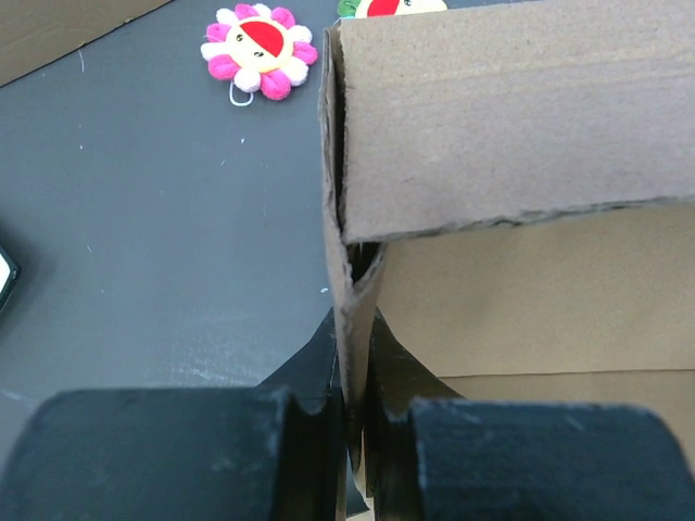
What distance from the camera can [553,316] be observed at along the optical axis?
18.9cm

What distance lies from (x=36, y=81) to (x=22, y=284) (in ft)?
0.45

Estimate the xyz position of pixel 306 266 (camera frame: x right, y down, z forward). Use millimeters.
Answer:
(-26, 3, 240)

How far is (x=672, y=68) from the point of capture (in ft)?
0.24

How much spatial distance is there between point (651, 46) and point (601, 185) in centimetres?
3.4

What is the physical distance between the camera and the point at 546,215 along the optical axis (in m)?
0.06

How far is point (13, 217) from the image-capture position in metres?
0.26

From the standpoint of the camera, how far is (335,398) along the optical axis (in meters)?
0.07

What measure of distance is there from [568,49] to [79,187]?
0.915 ft

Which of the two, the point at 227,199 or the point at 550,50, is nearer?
the point at 550,50

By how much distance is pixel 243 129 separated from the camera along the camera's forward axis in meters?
0.26

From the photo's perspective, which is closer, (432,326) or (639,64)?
(639,64)

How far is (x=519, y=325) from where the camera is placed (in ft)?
0.63

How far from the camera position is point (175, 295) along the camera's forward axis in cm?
24.1

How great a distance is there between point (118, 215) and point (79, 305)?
57 mm

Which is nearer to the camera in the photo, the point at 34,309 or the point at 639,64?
the point at 639,64

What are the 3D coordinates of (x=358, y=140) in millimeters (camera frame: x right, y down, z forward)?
(1, -20, 71)
